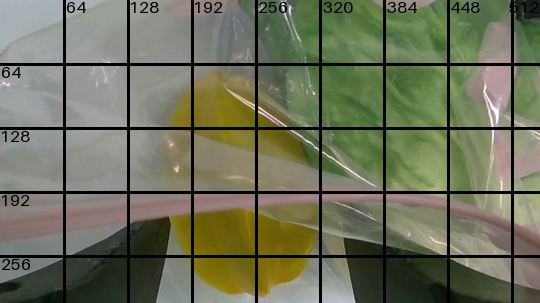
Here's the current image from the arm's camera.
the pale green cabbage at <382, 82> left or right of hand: right
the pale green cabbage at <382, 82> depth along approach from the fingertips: 3.2cm
